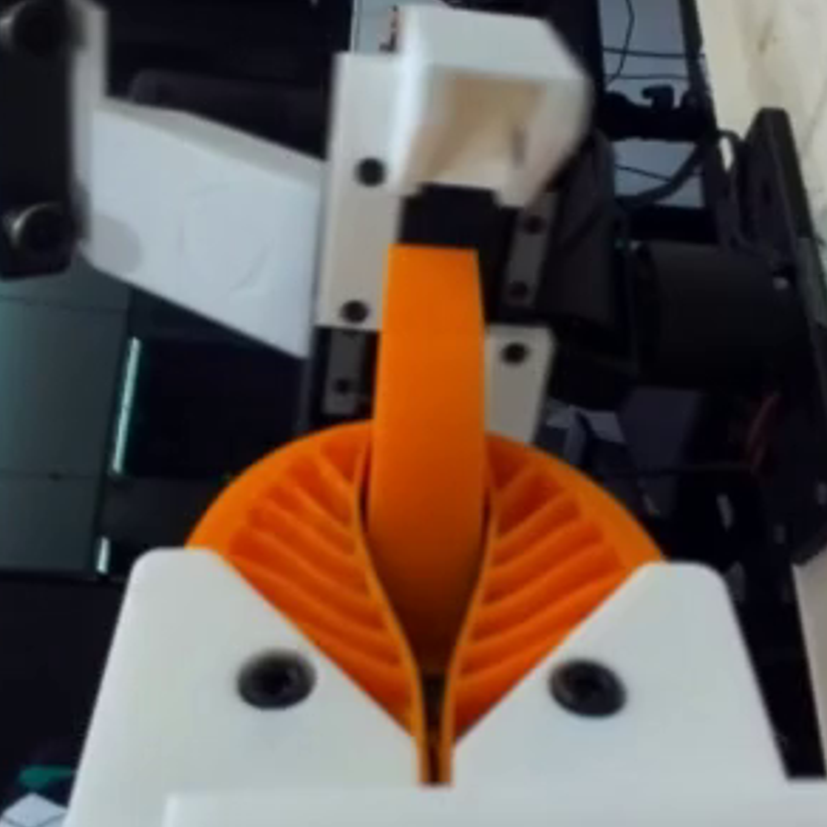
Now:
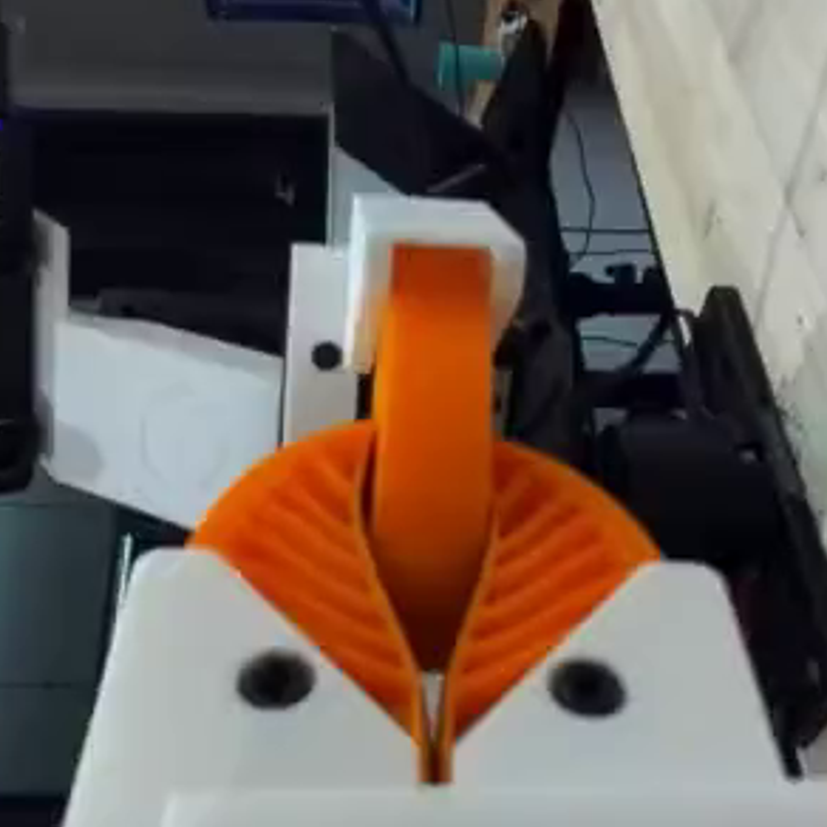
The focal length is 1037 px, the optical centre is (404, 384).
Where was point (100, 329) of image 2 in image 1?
[137, 120]
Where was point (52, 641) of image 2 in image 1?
[61, 434]
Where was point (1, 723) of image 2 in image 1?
[11, 508]
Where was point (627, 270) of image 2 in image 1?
[666, 94]
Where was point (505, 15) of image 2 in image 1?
out of view
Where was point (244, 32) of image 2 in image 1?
out of view
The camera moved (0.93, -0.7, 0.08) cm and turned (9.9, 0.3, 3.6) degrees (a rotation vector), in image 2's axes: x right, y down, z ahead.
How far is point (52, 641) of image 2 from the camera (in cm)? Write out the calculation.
In image 1: (61, 434)
Lens distortion: small
With the camera's turn undone = (61, 434) rotated by (-9.9, -0.3, -3.6) degrees = (56, 640)
Disparity in x = 56 - 52 = 4 px, too small to triangulate
Depth: about 333.6 cm
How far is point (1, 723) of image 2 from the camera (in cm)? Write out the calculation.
In image 1: (11, 508)
Lens distortion: small
With the camera's turn undone = (11, 508) rotated by (-9.9, -0.3, -3.6) degrees = (4, 722)
Disparity in x = 4 - 1 = 3 px, too small to triangulate
Depth: about 319.7 cm
